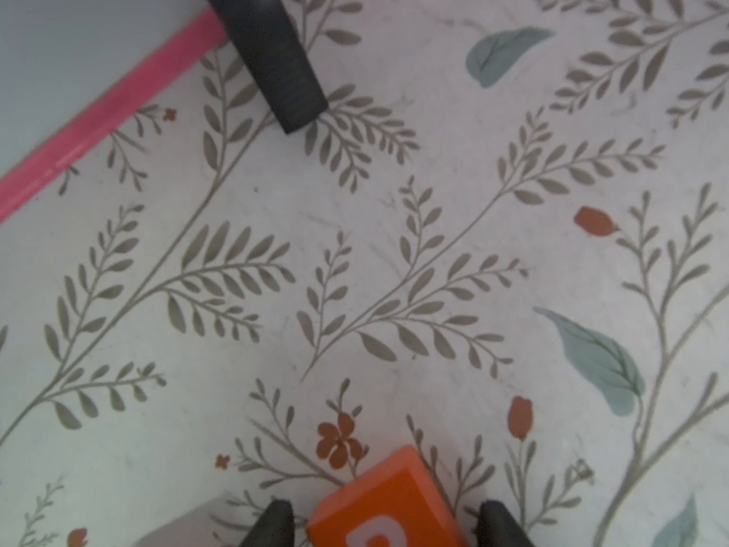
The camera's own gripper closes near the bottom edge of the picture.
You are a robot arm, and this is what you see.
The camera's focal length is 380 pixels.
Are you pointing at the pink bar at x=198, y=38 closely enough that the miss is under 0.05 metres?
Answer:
No.
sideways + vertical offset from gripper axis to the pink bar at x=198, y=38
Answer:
Left: 0.043 metres and up: 0.100 metres.
